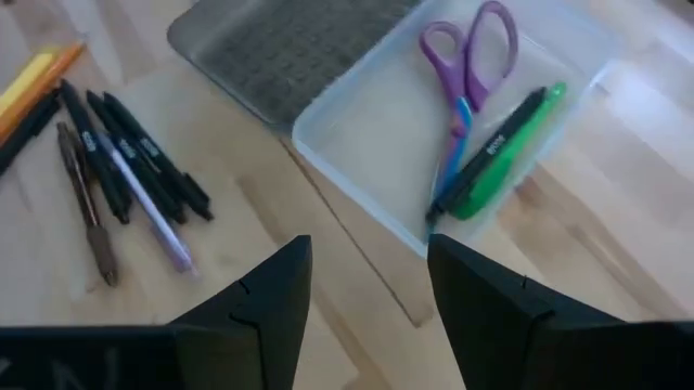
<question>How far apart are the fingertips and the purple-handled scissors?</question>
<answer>Roughly 0.200 m</answer>
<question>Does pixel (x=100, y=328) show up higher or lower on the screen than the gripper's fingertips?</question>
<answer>Lower</answer>
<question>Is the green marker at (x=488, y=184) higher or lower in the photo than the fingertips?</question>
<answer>Higher</answer>
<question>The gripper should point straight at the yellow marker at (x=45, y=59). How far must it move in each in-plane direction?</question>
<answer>Left by 0.263 m and up by 0.060 m</answer>
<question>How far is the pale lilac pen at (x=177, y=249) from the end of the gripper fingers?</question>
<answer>Roughly 0.184 m</answer>
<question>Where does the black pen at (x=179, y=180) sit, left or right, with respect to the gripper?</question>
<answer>Left</answer>
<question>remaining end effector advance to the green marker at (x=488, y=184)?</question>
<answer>Roughly 0.128 m</answer>
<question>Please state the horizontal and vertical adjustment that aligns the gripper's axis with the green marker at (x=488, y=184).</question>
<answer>Right by 0.084 m and down by 0.021 m</answer>
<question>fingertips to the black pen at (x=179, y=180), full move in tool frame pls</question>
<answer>Left by 0.133 m, down by 0.024 m and forward by 0.148 m</answer>
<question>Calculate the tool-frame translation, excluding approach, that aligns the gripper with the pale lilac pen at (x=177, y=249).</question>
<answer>Left by 0.127 m and down by 0.064 m</answer>
